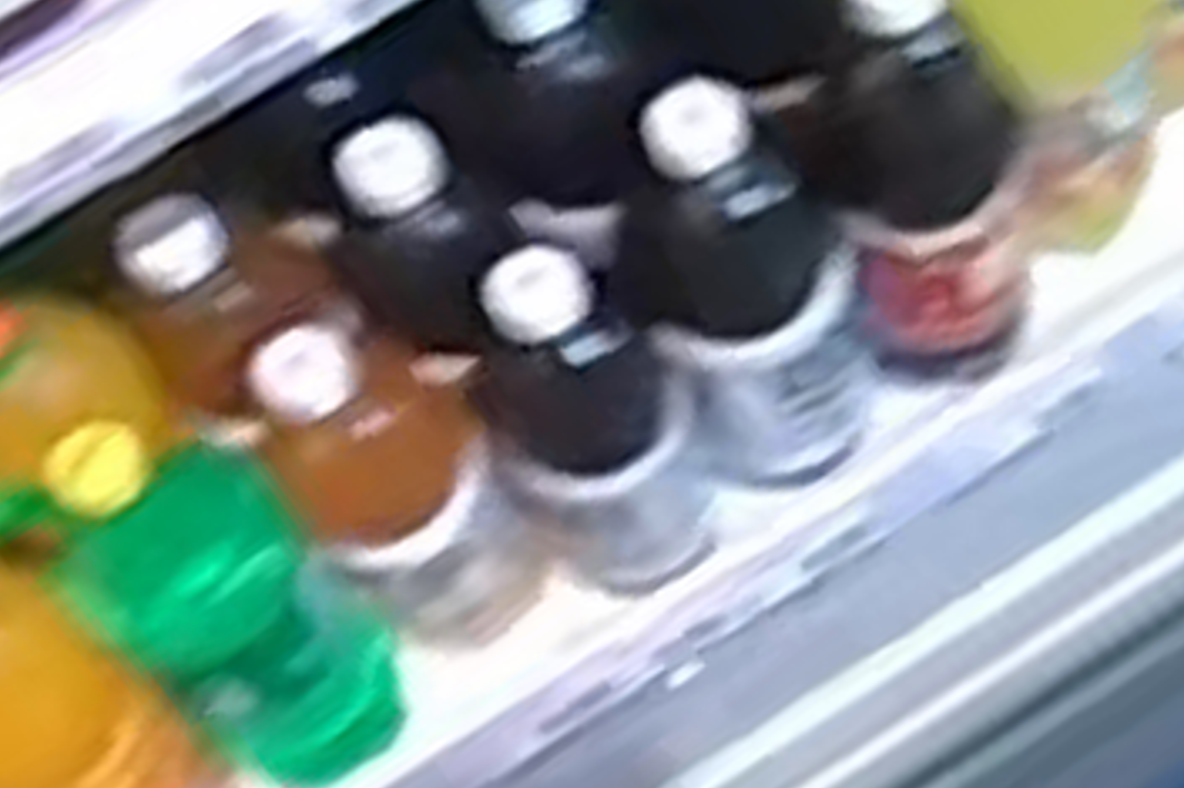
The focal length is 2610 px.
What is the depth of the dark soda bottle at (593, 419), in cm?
108.6
